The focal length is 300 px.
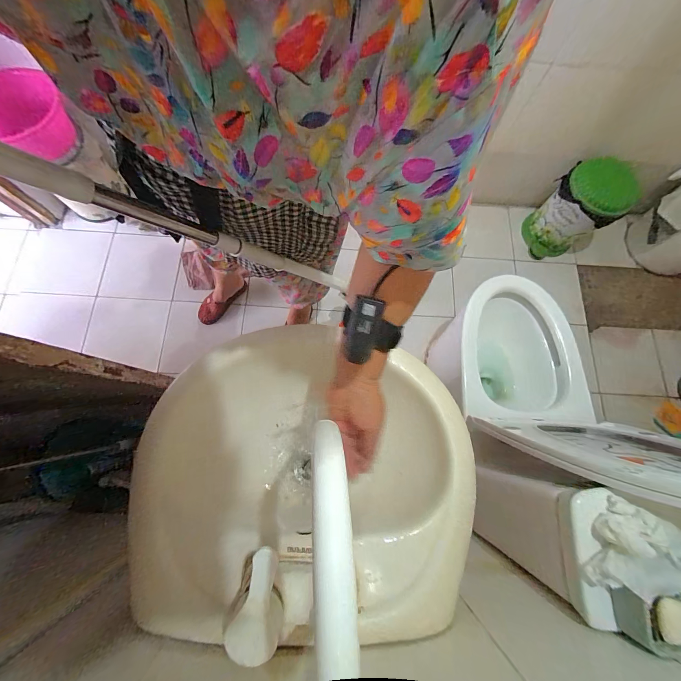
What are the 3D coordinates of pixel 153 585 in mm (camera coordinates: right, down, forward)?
(-222, 291, 352)

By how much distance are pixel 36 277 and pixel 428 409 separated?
4.904 feet

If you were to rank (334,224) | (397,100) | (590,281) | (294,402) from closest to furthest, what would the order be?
1. (397,100)
2. (334,224)
3. (294,402)
4. (590,281)

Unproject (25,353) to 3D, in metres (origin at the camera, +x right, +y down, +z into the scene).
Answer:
(-0.422, 0.018, 0.397)

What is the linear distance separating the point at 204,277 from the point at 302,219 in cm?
87.9

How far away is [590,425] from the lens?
0.773 metres

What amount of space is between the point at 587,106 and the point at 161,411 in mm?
1688

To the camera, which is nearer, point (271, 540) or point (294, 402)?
point (271, 540)

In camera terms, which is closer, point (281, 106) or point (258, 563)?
point (281, 106)

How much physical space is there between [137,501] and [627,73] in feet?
5.979

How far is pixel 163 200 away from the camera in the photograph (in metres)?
0.388

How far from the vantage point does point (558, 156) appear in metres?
1.212

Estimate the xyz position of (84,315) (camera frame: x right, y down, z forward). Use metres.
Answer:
(-0.971, -0.097, 1.123)

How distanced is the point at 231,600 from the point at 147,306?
1.161 metres

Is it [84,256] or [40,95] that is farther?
[84,256]

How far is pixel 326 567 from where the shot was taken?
0.142 meters

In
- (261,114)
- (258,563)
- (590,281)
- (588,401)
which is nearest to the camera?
(261,114)

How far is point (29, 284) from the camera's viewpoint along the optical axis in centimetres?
110.7

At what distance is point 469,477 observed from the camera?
441mm

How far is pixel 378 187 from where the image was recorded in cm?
22.9

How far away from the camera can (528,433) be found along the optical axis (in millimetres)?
631

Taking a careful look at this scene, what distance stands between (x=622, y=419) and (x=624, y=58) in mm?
1326

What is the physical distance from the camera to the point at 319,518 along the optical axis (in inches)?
6.17
